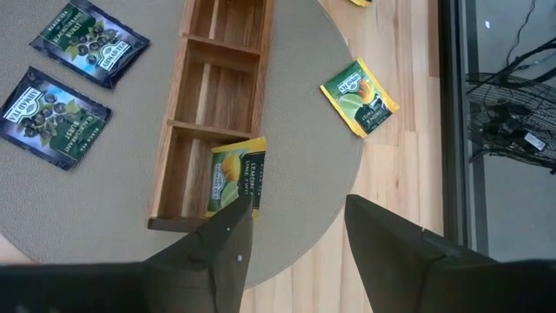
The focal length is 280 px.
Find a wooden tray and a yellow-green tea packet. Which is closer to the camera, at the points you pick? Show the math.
Wooden tray: at (217, 90), depth ≈ 28.0 cm
Yellow-green tea packet: at (238, 157), depth ≈ 23.3 cm
Depths: 23.3 < 28.0
Closer: yellow-green tea packet
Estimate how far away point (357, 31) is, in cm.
34.1
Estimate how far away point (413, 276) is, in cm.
6.5
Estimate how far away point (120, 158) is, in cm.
25.6
